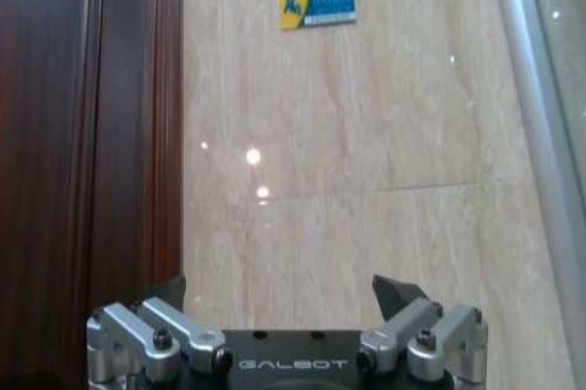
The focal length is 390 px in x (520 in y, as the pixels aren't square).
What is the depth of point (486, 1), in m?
0.711
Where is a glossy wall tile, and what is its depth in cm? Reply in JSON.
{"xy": [354, 151], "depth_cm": 66.6}
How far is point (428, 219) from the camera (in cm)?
63.4
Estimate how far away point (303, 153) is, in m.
0.672
